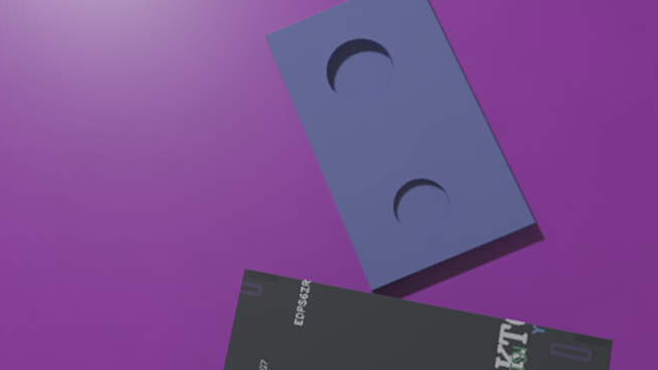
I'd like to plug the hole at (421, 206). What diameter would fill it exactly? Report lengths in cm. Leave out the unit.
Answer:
3.6
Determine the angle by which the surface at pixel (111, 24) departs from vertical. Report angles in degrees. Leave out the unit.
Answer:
90
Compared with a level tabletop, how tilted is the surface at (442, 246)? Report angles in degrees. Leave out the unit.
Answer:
0
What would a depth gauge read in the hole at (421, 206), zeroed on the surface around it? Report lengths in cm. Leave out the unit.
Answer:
0.4
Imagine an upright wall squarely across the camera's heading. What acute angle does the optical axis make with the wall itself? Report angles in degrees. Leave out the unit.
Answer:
12
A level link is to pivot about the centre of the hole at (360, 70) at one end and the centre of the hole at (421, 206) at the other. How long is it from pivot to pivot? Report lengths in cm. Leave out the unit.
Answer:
10.0
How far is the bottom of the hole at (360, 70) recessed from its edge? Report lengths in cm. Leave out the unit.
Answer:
0.8
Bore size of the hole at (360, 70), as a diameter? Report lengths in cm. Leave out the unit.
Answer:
4.5
